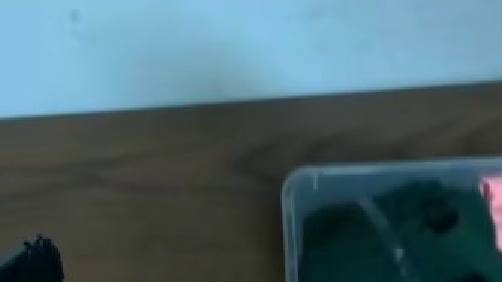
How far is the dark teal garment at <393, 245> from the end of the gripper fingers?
35 cm
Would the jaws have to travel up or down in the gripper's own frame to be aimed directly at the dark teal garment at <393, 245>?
down
